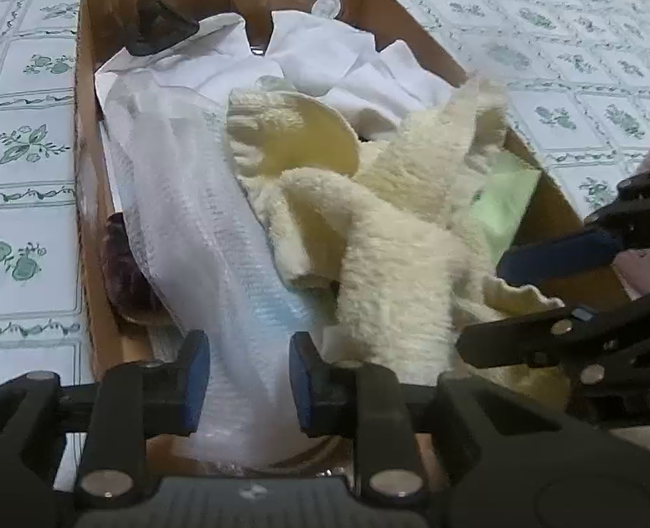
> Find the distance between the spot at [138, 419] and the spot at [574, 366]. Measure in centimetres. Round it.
12 centimetres
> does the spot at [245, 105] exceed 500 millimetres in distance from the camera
no
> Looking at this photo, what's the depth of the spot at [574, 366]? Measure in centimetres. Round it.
14 centimetres
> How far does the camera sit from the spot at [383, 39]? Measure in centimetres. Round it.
34 centimetres
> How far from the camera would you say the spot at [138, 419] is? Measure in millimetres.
74 millimetres
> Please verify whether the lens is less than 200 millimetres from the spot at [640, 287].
no
